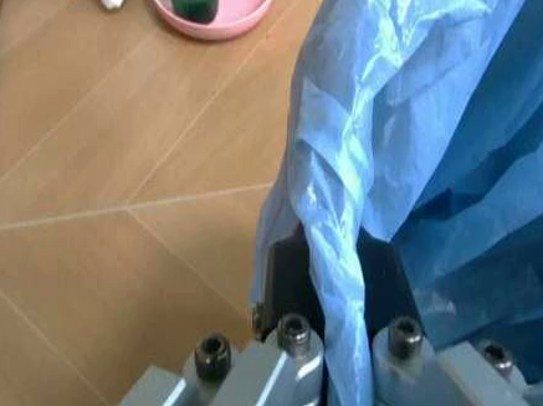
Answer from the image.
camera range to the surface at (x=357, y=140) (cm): 9.9
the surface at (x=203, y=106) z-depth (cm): 58.1
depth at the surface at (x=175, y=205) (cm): 51.1
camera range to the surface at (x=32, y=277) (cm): 46.0
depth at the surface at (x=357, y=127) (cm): 9.9
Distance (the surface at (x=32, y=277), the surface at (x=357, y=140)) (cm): 46.8
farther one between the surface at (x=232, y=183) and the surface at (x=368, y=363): surface at (x=232, y=183)
